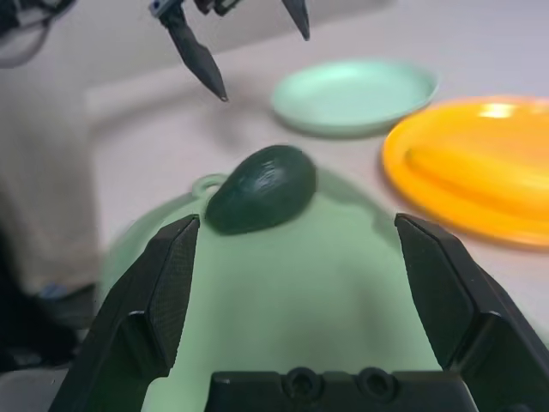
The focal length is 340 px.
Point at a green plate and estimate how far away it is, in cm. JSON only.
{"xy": [341, 99], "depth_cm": 43.3}
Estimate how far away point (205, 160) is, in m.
0.376
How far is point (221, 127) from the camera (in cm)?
43.7
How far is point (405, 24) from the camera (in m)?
0.657
